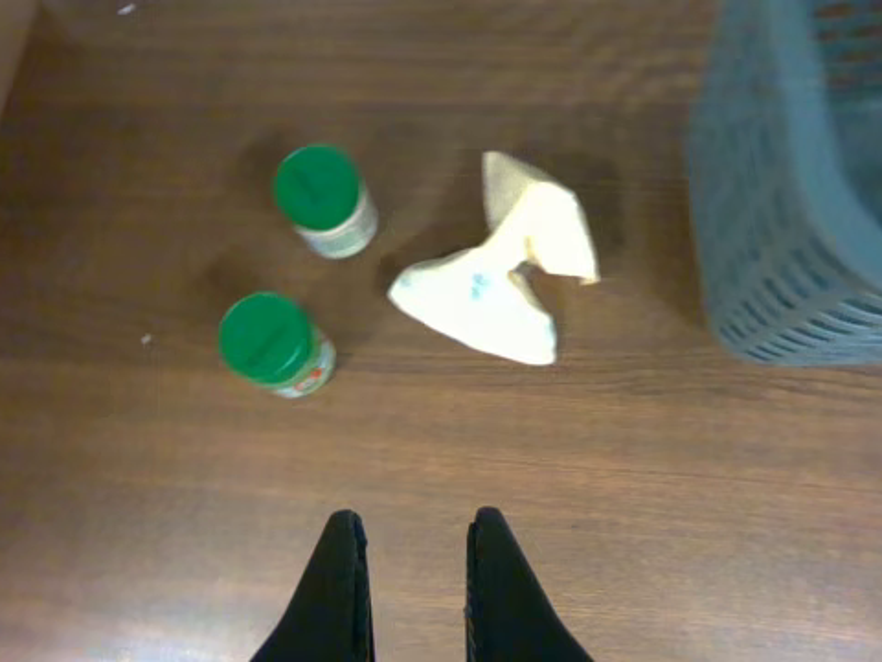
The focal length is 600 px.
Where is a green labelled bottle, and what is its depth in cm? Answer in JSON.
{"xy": [276, 348], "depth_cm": 43.5}
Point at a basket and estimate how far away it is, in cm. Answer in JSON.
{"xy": [864, 144], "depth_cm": 49.4}
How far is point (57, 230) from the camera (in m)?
0.582
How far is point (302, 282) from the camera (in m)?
0.539
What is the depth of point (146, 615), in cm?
47.4
